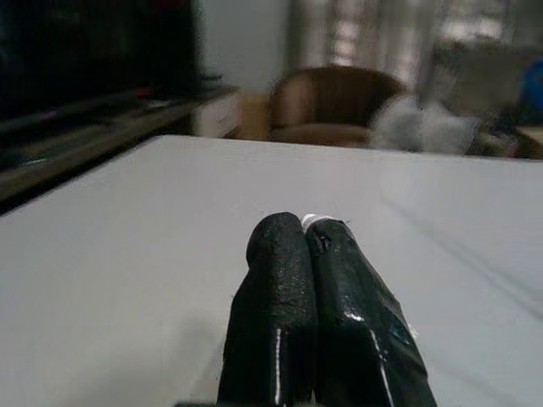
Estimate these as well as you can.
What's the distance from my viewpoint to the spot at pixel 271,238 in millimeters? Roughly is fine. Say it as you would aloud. seventy-five millimetres
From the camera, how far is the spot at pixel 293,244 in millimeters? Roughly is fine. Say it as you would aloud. seventy-four millimetres
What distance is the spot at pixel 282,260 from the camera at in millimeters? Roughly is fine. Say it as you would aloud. sixty-eight millimetres
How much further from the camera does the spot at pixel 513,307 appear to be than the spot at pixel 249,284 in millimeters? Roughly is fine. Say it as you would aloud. two hundred nineteen millimetres
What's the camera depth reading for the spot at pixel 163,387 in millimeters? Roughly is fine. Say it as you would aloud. two hundred twenty-one millimetres
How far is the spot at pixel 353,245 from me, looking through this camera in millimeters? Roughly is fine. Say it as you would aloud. seventy-nine millimetres
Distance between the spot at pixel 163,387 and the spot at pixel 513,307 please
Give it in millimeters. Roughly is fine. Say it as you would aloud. two hundred seventy-nine millimetres
